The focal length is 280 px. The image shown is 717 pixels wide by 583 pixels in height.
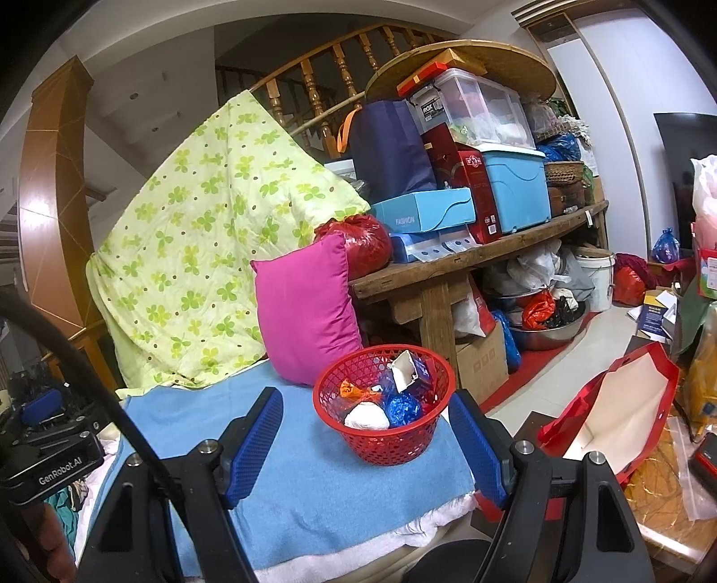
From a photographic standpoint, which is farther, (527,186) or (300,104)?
(300,104)

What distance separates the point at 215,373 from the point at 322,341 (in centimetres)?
72.1

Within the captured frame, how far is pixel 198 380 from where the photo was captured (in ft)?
3.33

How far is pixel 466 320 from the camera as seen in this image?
88.3 centimetres

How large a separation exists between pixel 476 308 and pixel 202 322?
1.17m

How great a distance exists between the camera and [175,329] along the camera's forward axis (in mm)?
1078

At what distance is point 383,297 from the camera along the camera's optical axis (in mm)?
691

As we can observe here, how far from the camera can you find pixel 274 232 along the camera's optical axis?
2.990 ft

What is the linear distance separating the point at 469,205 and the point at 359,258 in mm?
382

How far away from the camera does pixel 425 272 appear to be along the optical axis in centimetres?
68.9

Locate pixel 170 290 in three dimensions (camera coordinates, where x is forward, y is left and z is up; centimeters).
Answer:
(108.5, 92.4, 11.9)

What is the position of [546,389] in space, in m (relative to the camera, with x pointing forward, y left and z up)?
(0.942, -0.774, -0.309)

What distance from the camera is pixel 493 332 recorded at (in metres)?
0.98

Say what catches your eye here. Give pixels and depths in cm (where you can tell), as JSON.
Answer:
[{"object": "rough wooden bench", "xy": [471, 260], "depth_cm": 74.4}, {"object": "curved wooden staircase railing", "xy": [323, 85], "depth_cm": 271.2}, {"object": "round wooden board", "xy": [471, 58]}, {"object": "navy bag", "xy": [390, 148], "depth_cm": 72.0}, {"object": "metal basin", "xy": [547, 332], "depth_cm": 108.9}, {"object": "white bucket", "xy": [596, 278], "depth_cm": 116.0}]

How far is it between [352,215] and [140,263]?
3.630ft

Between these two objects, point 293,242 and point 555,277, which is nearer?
point 293,242

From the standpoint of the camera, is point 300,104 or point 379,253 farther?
point 300,104

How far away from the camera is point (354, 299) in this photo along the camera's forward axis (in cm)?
64.5
